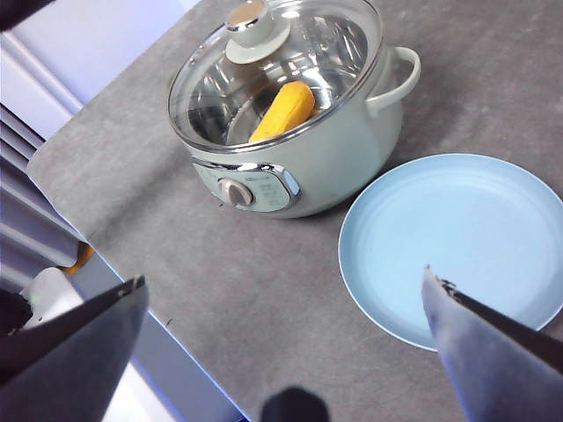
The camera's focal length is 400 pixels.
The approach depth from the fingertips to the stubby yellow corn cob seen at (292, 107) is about 338 millimetres.
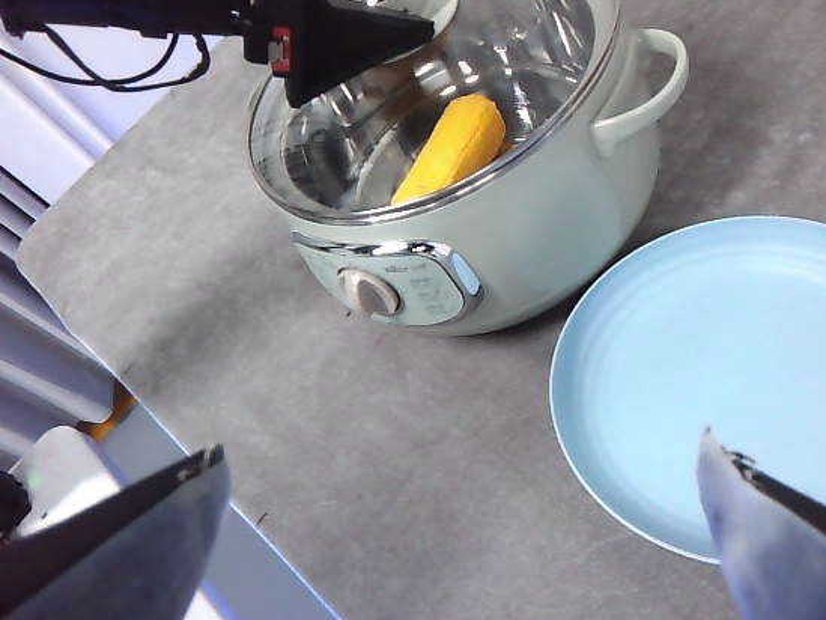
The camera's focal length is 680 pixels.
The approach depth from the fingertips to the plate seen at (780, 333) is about 229 millimetres.
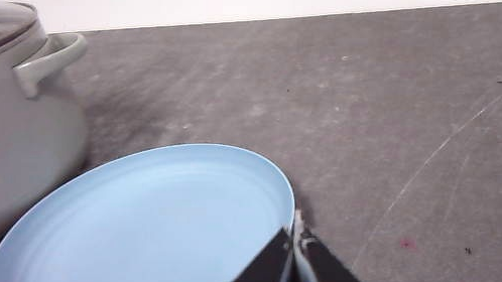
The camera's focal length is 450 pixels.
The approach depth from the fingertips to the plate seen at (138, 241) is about 158 millimetres.
